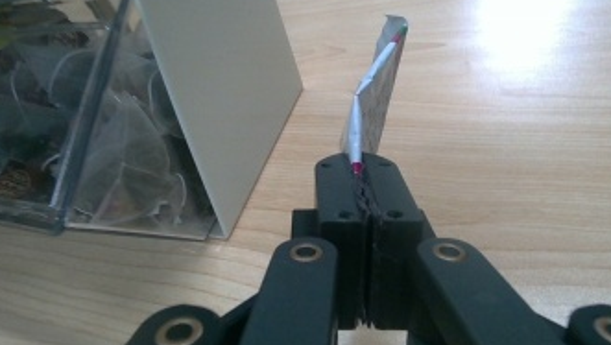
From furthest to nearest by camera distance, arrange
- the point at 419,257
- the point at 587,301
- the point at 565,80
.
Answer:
1. the point at 565,80
2. the point at 587,301
3. the point at 419,257

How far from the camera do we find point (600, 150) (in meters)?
0.188

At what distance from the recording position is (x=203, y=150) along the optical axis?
0.188 metres

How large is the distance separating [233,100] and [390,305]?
15.0 centimetres

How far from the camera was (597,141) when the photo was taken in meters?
0.192

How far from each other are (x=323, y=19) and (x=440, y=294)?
0.319 m

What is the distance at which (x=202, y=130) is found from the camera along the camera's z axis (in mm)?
185

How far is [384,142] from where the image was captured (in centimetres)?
22.9

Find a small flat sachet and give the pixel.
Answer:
[377, 89]

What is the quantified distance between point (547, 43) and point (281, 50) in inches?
6.66

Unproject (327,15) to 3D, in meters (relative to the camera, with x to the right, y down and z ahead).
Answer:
(0.020, -0.137, 0.345)

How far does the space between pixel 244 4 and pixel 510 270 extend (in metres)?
0.180

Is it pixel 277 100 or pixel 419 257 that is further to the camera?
pixel 277 100

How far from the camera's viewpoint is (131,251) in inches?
8.89

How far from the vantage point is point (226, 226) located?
210 millimetres

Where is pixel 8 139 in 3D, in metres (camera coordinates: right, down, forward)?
(-0.135, -0.015, 0.185)

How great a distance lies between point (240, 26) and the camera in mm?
208

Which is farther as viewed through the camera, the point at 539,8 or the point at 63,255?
the point at 539,8
